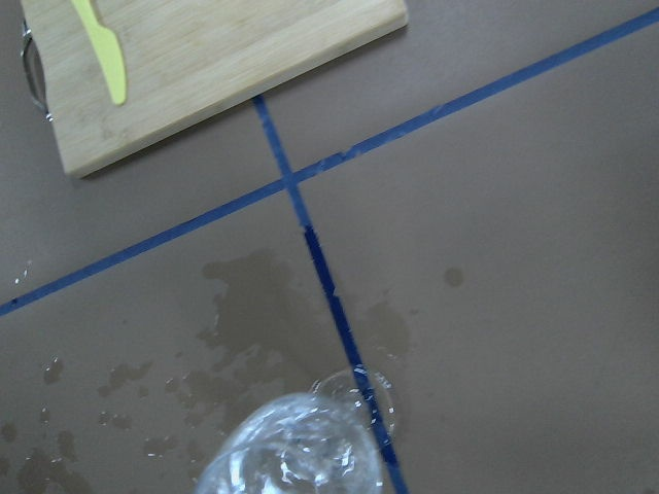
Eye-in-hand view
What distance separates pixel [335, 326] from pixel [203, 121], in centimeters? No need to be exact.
roughly 22 centimeters
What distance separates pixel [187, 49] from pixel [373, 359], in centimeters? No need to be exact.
roughly 31 centimeters
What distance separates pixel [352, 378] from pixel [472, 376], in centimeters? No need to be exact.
roughly 9 centimeters
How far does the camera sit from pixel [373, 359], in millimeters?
roughly 373 millimeters
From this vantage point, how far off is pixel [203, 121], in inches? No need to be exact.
roughly 17 inches
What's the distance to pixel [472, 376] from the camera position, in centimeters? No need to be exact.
roughly 36 centimeters
